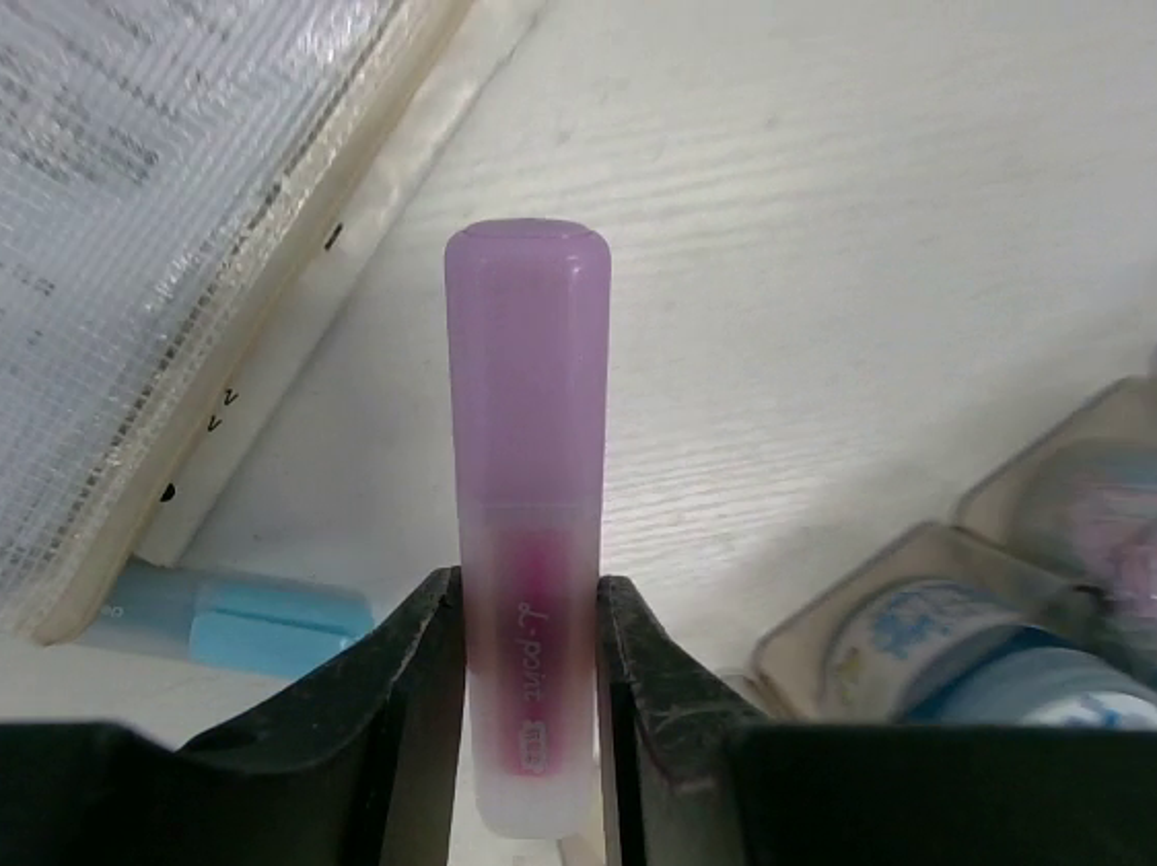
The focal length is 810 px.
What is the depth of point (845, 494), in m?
0.244
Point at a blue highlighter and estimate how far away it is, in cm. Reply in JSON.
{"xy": [239, 611], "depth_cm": 20.9}
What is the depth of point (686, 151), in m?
0.211
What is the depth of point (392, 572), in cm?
22.7
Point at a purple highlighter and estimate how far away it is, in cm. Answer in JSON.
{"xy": [528, 371], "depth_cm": 12.4}
